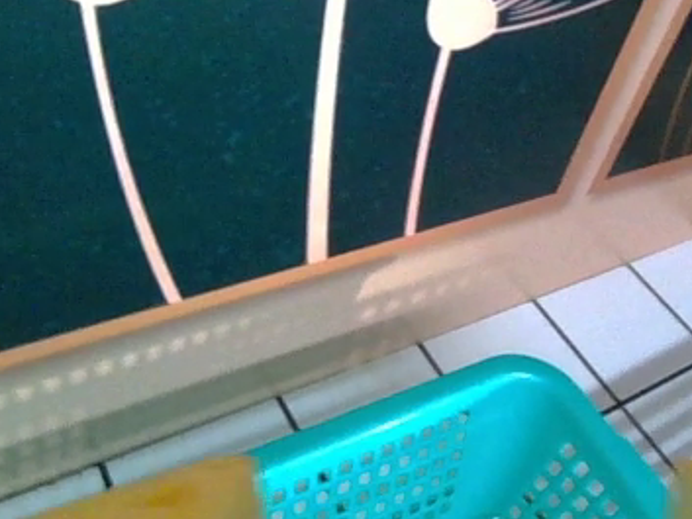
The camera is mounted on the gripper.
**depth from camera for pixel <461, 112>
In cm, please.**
36 centimeters.

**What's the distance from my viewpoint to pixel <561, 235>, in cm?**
50 centimeters.

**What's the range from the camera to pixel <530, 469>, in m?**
0.39 meters.

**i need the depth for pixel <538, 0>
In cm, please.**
33 centimeters.

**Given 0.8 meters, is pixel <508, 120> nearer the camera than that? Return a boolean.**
True

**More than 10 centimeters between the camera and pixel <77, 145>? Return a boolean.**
True

